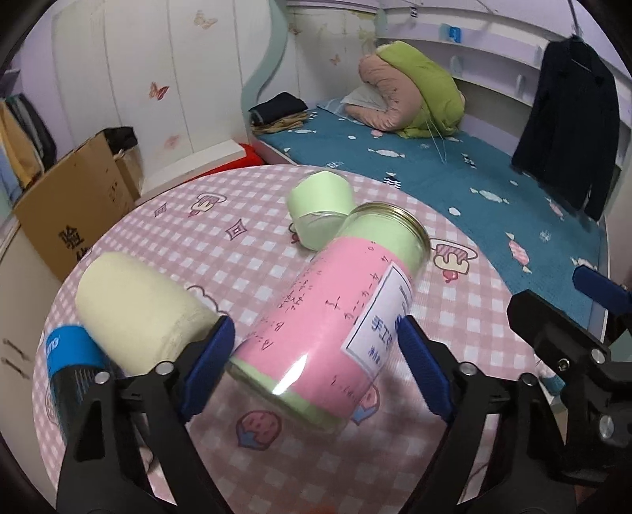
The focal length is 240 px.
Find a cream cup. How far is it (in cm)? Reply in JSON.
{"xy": [142, 312], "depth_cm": 10.3}
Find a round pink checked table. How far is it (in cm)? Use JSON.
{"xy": [237, 245], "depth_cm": 23.2}
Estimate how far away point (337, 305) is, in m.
0.102
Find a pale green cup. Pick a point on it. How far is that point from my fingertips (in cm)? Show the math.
Where the fingertips would meet: pixel (316, 318), depth ≈ 13.1 cm
Pale green cup: pixel (320, 210), depth ≈ 18.2 cm
Forward = object depth − fingertip depth = 18.2 − 13.1 = 5.1 cm
Right of the fingertips ≈ 0.3 cm
Down from the fingertips ≈ -6.9 cm
Straight-line distance = √(forward² + right² + down²) = √(5.1² + 0.3² + (-6.9)²) = 8.6 cm
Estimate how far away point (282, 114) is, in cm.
121.2
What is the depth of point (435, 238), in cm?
22.0
